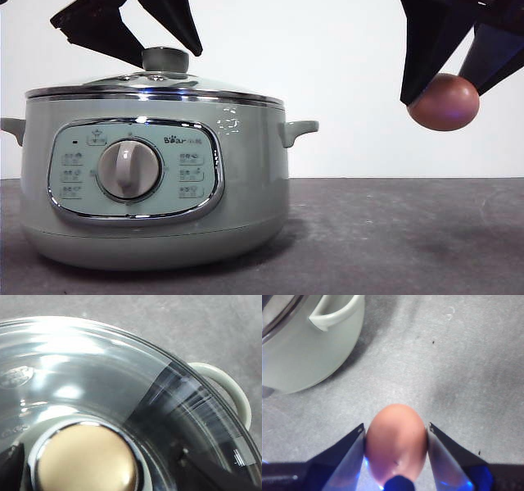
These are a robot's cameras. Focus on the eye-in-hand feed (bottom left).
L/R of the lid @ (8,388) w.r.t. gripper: left
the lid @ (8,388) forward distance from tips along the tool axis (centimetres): 9
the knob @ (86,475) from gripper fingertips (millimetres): 15
